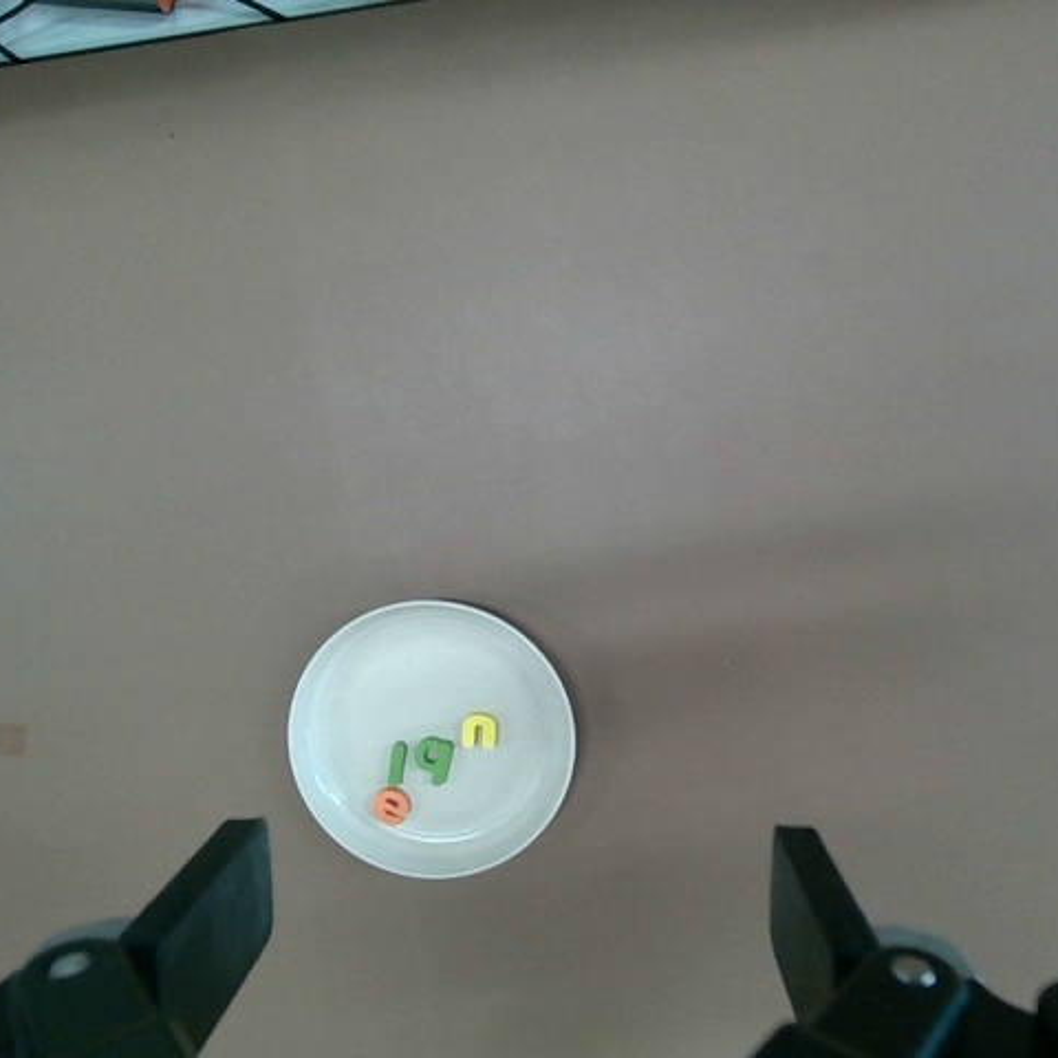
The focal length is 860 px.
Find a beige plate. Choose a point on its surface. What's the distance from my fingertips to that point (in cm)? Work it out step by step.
Where the fingertips would meet: pixel (529, 843), depth ≈ 16.4 cm
Beige plate: pixel (516, 814), depth ≈ 60.1 cm
Ahead = object depth − fingertip depth = 60.1 − 16.4 = 43.7 cm
Right of the fingertips ≈ -3.7 cm
Down from the fingertips ≈ 13.9 cm
Total distance = √(ahead² + right² + down²) = √(43.7² + (-3.7)² + 13.9²) = 46.0 cm
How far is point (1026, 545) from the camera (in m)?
0.586
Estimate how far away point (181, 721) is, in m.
0.614
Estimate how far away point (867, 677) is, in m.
0.598
